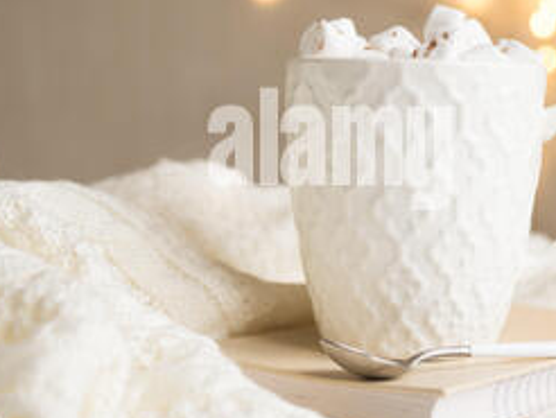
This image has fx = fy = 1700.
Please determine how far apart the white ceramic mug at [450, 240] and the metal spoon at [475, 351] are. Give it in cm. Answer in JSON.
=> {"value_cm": 4.4}
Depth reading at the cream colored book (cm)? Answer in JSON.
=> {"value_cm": 62.2}
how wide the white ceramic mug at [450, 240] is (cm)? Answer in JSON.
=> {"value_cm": 13.2}
